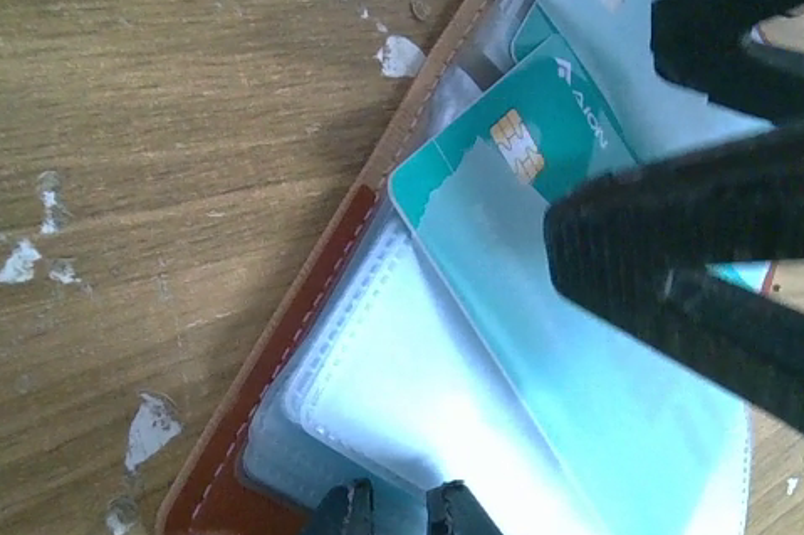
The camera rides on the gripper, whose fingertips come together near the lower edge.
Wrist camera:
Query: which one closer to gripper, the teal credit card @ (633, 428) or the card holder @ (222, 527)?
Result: Looks like the card holder.
